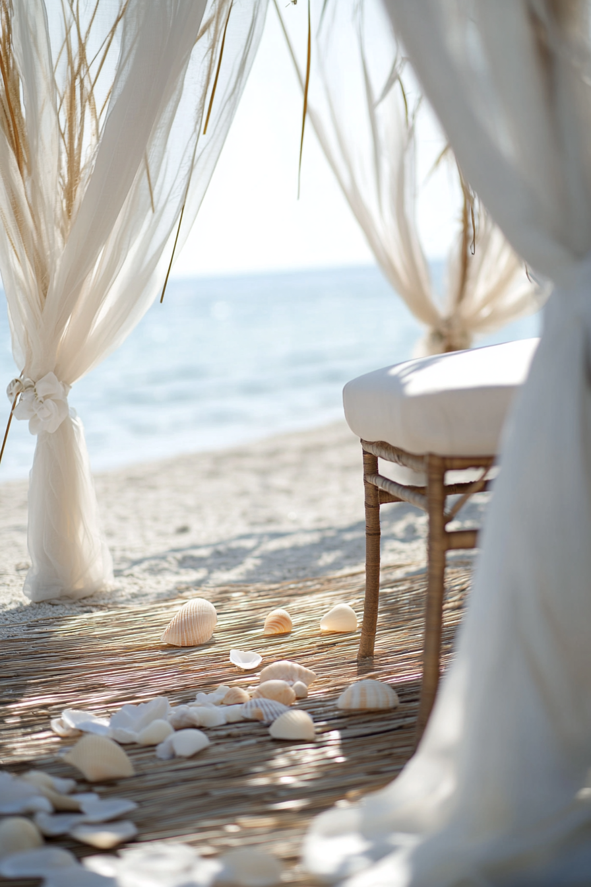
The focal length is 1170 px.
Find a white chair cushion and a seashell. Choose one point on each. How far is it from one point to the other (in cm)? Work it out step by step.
White chair cushion: at (440, 399), depth ≈ 171.1 cm
Seashell: at (99, 759), depth ≈ 177.1 cm
Gap across the image ≈ 74.3 cm
Depth gap = 177.1 - 171.1 = 6.0 cm
Total distance = √(gap across the image² + depth gap²) = √(74.3² + 6.0²) = 74.5 cm
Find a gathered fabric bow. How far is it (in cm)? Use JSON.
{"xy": [40, 402], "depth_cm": 257.2}
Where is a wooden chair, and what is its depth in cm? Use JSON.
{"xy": [431, 449], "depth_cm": 174.1}
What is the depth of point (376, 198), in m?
3.215
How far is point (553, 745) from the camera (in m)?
1.526
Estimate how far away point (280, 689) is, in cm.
201.9
